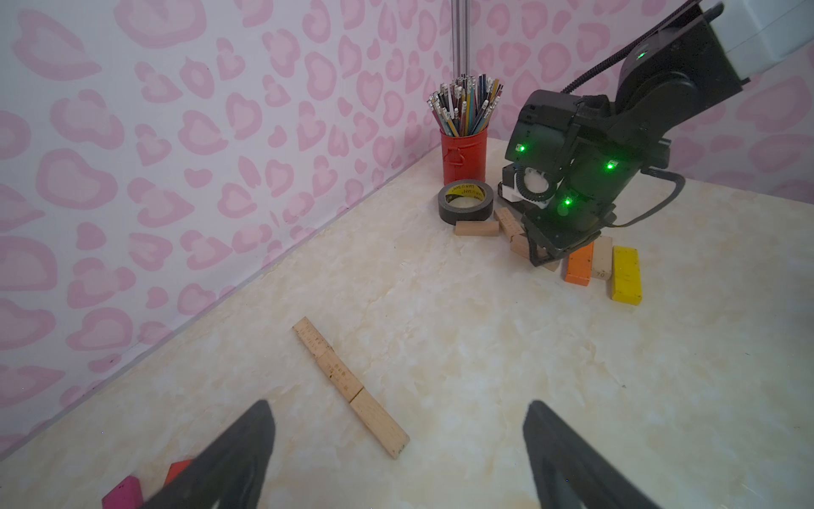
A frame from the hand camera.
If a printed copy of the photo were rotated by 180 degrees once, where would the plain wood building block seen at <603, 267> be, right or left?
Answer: left
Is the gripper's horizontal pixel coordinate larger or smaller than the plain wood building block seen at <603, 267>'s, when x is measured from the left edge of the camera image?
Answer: smaller
